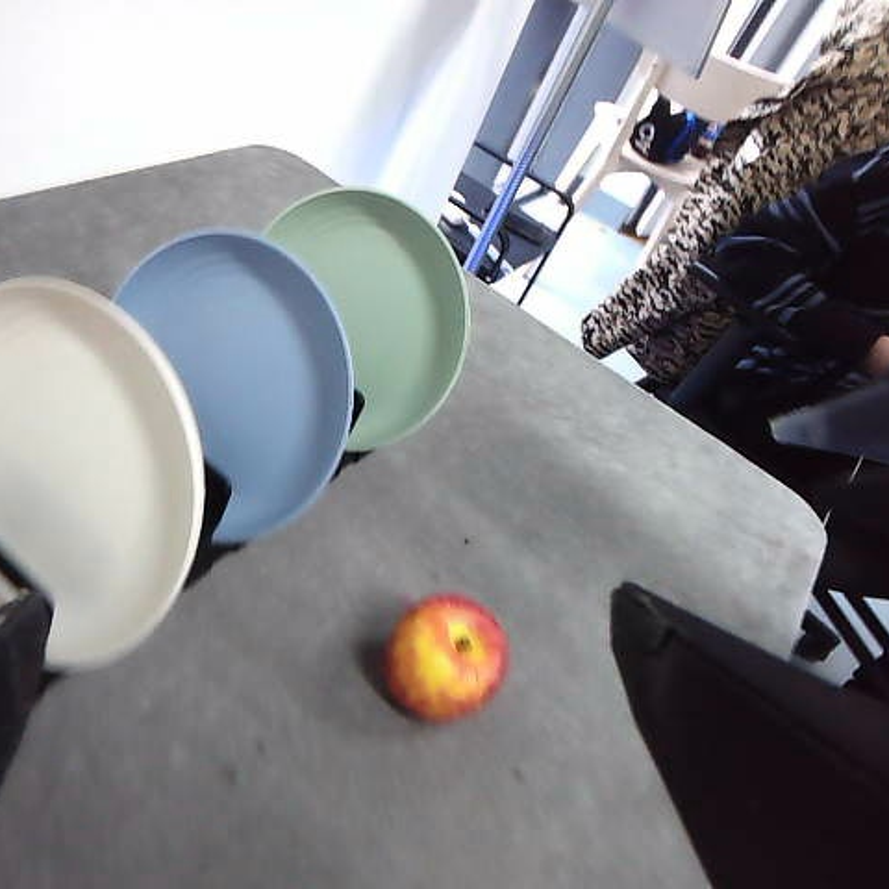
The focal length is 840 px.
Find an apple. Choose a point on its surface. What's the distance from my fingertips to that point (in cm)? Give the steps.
Where the fingertips would meet: pixel (329, 616), depth ~ 13.3 cm
Apple: pixel (447, 656), depth ~ 50.2 cm
Forward = object depth - fingertip depth = 50.2 - 13.3 = 36.9 cm
Right of the fingertips ~ 7.0 cm
Down from the fingertips ~ 9.9 cm
Straight-line distance = sqrt(forward**2 + right**2 + down**2) = sqrt(36.9**2 + 7.0**2 + 9.9**2) = 38.8 cm
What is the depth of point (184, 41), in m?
0.876
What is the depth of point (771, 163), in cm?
148.7
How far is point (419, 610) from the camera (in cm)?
52.3
